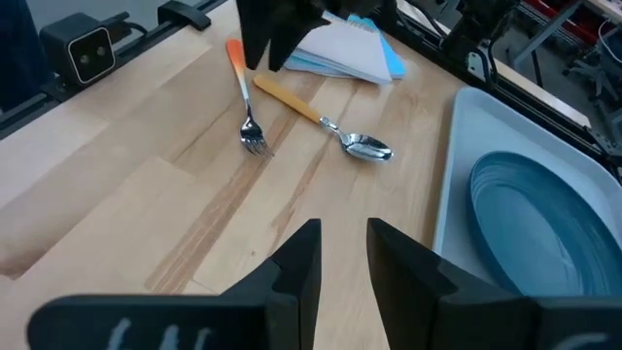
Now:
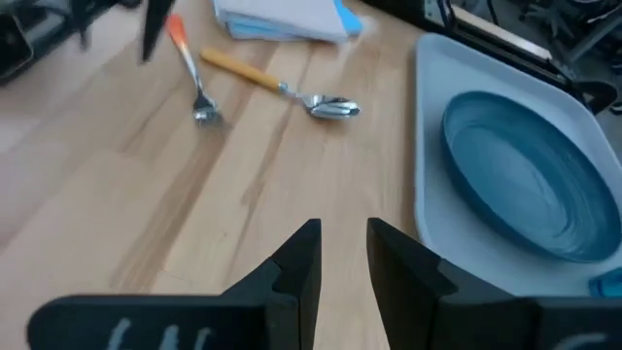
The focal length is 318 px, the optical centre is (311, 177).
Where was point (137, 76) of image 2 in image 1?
[197, 93]
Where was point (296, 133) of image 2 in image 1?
[330, 167]
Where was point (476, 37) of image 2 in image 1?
[515, 95]
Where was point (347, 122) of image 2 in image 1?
[378, 165]
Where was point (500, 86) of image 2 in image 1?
[532, 147]
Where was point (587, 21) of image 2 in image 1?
out of view
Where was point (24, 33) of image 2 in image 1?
[112, 45]
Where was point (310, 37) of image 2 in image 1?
[355, 76]
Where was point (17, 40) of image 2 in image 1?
[104, 51]
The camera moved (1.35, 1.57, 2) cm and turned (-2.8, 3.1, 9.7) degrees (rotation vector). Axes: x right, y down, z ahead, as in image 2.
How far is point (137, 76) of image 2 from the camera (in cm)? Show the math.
Match in image 1: (197, 93)
Lens distortion: small
With the camera's turn undone = (197, 93) rotated by (2.8, -3.1, -9.7) degrees = (161, 97)
Disparity in x = 161 − 137 = 24 px
Pixels from centre = 161 − 311 = -150 px
Depth = (focal length × move right − pixels from centre × move ahead) ÷ disparity = (318 × 1.35 − (-150) × 2) ÷ 24 = (429.3 − (-300)) ÷ 24 = 729.3 ÷ 24 = 30.4 cm
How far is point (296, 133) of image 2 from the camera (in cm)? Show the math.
Match in image 1: (330, 167)
Lens distortion: small
With the camera's turn undone = (330, 167) rotated by (2.8, -3.1, -9.7) degrees = (310, 150)
Disparity in y = 150 − 133 = 17 px
Pixels from centre = 150 − 177 = -27 px
Depth = (focal length × move down − pixels from centre × move ahead) ÷ disparity = (318 × 1.57 − (-27) × 2) ÷ 17 = (499.26 − (-54)) ÷ 17 = 553.26 ÷ 17 = 32.5 cm
